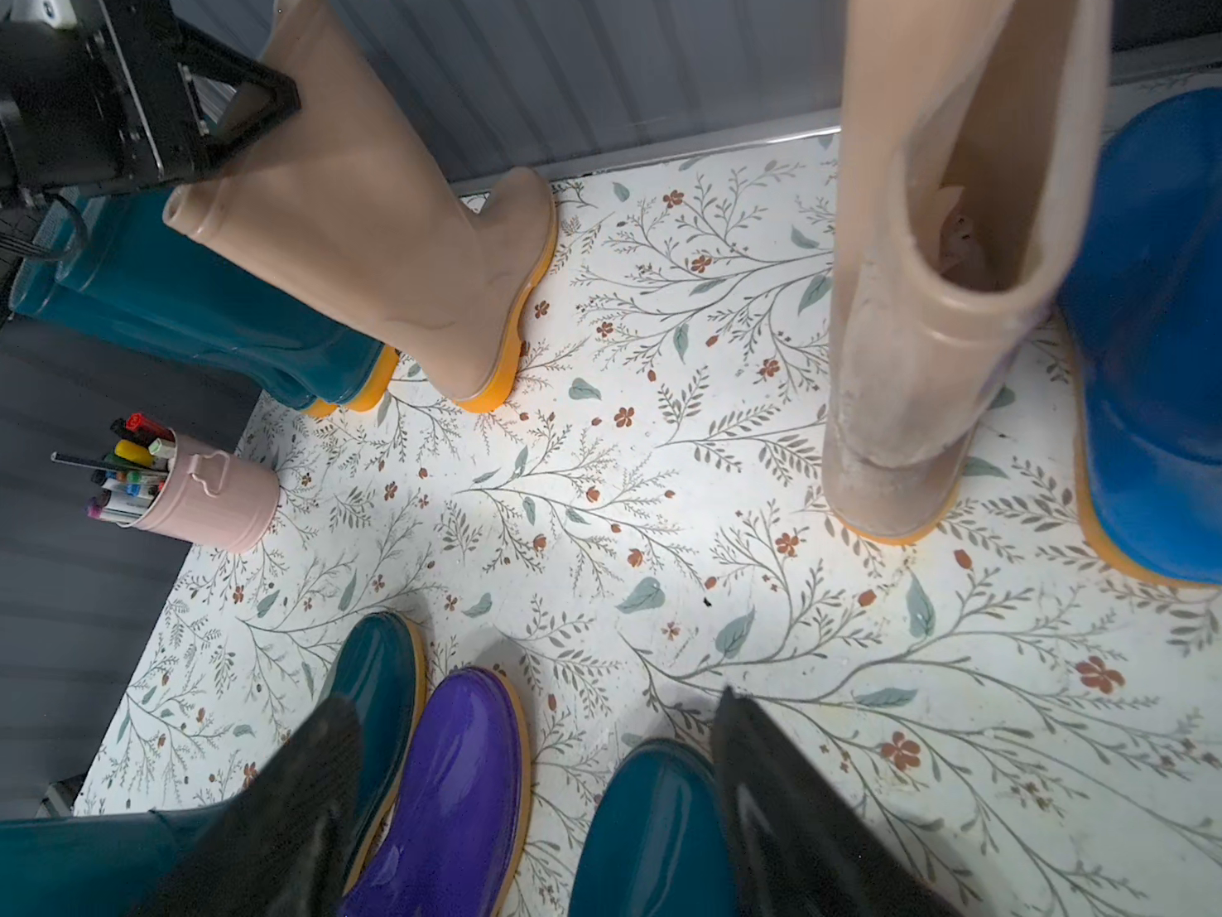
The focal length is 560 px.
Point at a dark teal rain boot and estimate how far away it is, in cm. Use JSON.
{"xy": [140, 266], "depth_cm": 40.0}
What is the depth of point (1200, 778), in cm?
22.8
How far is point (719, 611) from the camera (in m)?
0.34
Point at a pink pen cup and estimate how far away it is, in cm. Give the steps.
Position in the image: (217, 500)
Endpoints: (164, 483), (269, 523)
Size in pixels = sqrt((269 - 164)^2 + (523 - 483)^2) = 112 px
Real size: about 10.6 cm
Depth = focal length * real size / size in pixels = 560 * 10.6 / 112 = 53.0 cm
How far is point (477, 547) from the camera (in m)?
0.45
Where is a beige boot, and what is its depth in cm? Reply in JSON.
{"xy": [333, 210], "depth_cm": 32.8}
